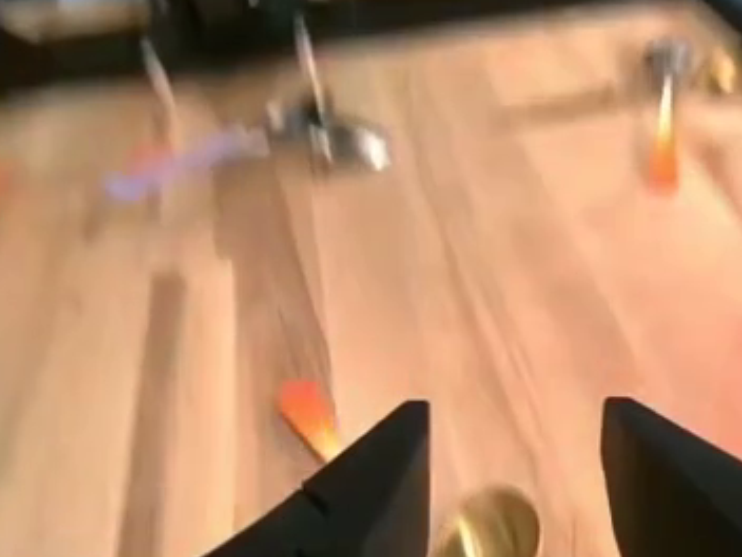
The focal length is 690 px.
What distance along the pointing axis separates the jaws from the gold bowl @ (500, 532)? [m] Tell me briefly.
=> The axial distance from the jaws to the gold bowl @ (500, 532) is 0.104 metres.
What distance along the pointing axis separates the jaws from the orange handle @ (306, 416)? [m] Tell me briefly.
=> The axial distance from the jaws to the orange handle @ (306, 416) is 0.162 metres.
Align with the orange handle @ (306, 416): left or right? Tell me briefly.
=> To reach the orange handle @ (306, 416), the hand has to go left.
